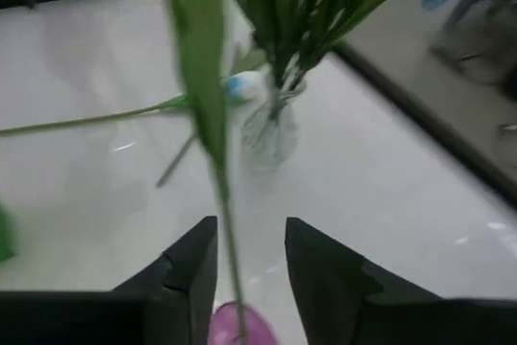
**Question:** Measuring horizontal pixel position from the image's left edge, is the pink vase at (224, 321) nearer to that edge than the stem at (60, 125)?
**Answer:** no

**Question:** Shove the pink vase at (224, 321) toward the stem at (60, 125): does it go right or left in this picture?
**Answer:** left

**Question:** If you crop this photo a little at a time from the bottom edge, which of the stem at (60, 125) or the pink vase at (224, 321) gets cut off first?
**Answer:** the pink vase

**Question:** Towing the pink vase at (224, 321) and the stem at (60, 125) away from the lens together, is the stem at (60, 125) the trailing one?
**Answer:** no

